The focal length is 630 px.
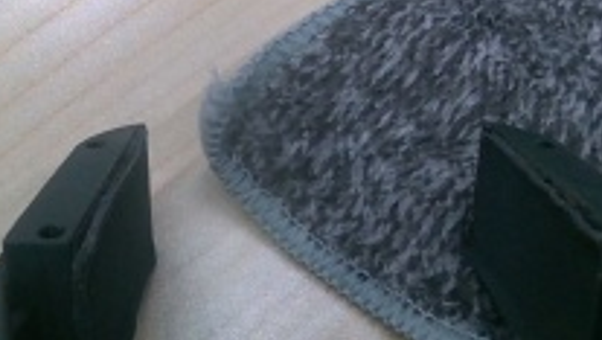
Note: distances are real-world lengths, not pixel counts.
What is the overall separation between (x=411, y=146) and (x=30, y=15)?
0.280 ft

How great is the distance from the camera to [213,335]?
10.2 cm

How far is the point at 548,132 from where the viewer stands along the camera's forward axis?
0.106 m

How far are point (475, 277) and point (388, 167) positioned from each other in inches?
0.81

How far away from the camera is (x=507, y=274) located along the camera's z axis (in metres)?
0.086

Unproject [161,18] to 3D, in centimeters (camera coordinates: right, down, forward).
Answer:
(-3.0, -3.2, 13.2)

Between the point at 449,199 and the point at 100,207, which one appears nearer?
the point at 100,207

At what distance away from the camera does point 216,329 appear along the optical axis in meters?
0.103

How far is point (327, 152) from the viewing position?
0.101 metres

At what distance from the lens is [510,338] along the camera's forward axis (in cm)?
9.0

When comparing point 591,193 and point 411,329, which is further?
point 411,329

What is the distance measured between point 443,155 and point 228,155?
0.034 m

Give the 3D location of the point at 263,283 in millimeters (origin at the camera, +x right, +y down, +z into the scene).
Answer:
(-7, 19, 107)

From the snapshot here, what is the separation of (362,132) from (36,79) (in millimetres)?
67

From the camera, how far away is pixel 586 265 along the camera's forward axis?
0.236 feet

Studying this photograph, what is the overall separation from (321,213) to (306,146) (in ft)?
0.038

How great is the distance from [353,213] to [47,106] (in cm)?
6.5

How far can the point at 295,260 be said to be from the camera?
0.346 feet

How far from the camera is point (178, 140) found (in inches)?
4.39

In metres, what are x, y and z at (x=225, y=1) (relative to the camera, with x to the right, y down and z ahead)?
(-0.017, -0.037, 0.136)
